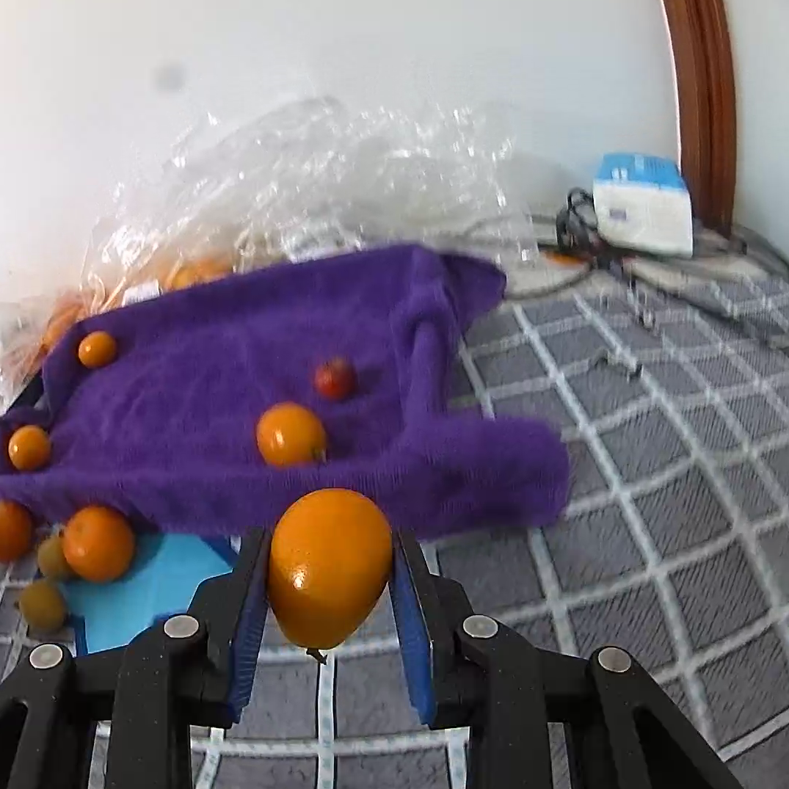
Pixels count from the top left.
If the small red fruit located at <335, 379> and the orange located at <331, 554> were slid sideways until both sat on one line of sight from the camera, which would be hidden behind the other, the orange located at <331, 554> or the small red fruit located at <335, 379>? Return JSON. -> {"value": "the small red fruit"}
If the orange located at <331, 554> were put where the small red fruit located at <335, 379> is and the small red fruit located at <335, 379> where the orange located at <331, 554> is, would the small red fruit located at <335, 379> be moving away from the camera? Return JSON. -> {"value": "no"}
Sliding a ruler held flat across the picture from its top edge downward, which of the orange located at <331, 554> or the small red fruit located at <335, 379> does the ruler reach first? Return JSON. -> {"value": "the small red fruit"}
